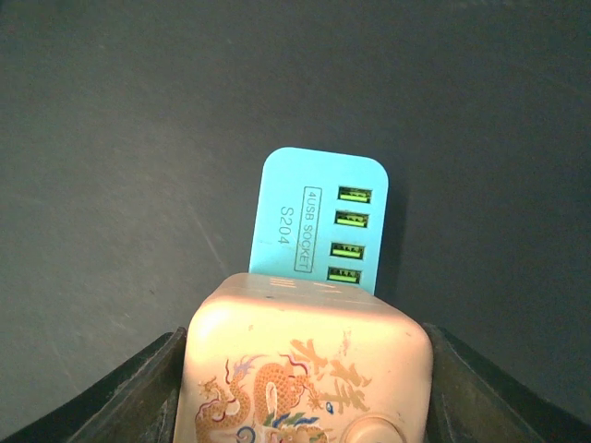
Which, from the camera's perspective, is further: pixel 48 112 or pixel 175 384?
pixel 48 112

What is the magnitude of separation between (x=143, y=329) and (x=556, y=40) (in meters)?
0.238

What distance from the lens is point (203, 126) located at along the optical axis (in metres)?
0.172

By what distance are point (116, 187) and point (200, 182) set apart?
0.041 meters

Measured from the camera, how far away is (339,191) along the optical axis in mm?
140

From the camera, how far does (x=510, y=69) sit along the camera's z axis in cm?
16.9

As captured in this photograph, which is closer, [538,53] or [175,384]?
[175,384]

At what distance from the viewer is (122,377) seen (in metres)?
0.067

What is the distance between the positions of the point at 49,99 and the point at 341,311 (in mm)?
177

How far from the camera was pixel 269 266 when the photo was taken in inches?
5.40

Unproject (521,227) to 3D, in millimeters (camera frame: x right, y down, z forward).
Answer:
(107, 2, 167)

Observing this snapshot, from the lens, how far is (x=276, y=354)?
77 millimetres

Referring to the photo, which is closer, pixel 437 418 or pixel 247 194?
pixel 437 418

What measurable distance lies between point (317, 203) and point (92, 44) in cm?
13.7

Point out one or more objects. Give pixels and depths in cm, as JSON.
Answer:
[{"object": "teal USB socket block", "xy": [319, 221], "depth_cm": 13.9}, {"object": "beige plug", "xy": [309, 369], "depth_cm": 7.7}]

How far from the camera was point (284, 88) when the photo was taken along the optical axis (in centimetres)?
17.1

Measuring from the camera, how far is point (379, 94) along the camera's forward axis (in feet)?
0.558

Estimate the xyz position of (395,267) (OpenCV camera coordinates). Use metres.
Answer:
(0.048, 0.021, 0.168)
